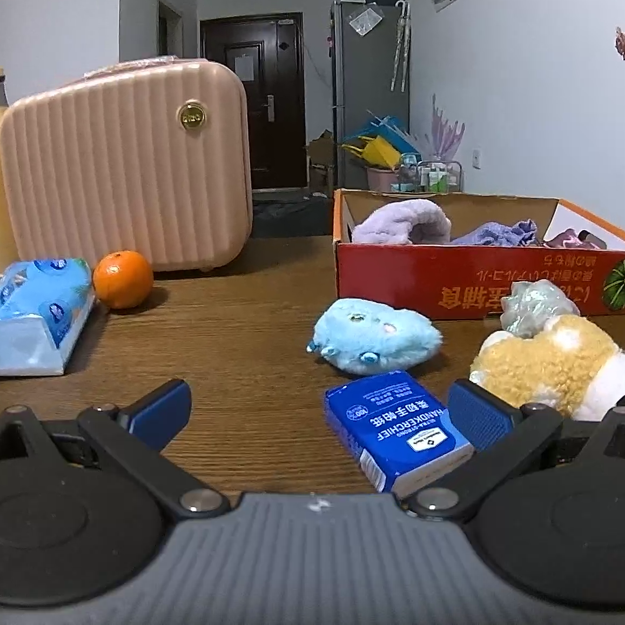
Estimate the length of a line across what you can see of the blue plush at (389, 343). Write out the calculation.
Real size ≈ 8.6 cm
Endpoints: (314, 327), (435, 354)
Apparent size = sqrt((435 - 314)^2 + (354 - 327)^2) = 124 px
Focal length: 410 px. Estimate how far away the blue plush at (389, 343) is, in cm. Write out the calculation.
Distance from the camera = focal length * real size / apparent size = 410 * 8.6 / 124 = 28.4 cm
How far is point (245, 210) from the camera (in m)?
0.439
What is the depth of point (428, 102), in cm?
236.5
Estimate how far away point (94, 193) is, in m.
0.384
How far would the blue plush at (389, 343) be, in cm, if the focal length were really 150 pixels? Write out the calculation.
Distance from the camera = focal length * real size / apparent size = 150 * 8.6 / 124 = 10.4 cm
